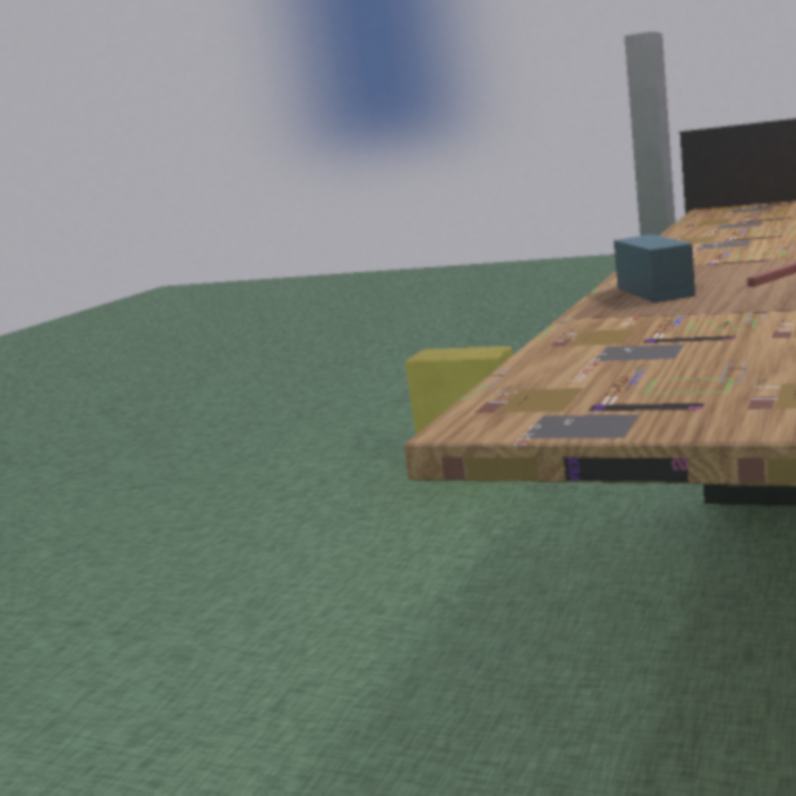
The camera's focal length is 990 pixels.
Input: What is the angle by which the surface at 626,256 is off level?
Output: 90 deg.
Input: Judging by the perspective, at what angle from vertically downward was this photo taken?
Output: 75 deg.
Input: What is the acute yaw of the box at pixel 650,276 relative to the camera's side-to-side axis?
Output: 82 deg.
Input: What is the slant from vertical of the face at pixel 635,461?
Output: 0 deg.
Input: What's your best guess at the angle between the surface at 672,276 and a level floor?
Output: 90 deg.
